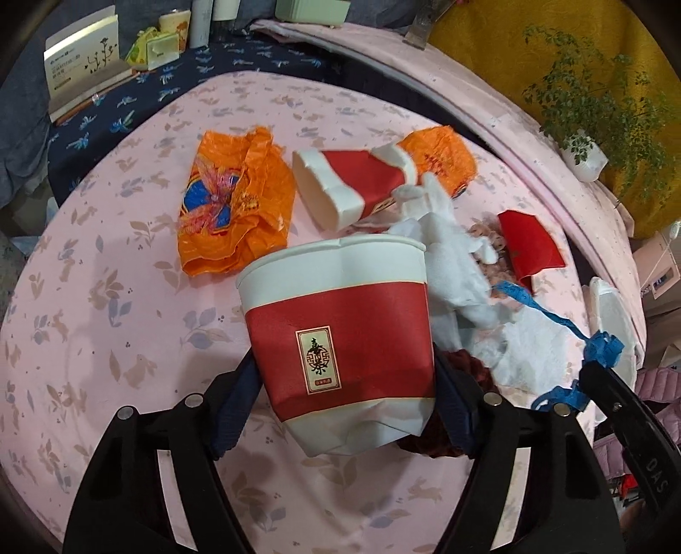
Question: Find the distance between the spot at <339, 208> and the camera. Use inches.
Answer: Its depth is about 6.3 inches.

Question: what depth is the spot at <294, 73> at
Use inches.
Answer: Estimated at 17.7 inches.

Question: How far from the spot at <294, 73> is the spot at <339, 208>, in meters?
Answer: The distance is about 0.513 meters.

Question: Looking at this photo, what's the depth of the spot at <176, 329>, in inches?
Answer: The depth is 5.5 inches.

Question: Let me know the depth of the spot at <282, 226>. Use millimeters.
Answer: It's roughly 161 millimeters from the lens.

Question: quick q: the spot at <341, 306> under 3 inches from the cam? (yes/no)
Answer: No.

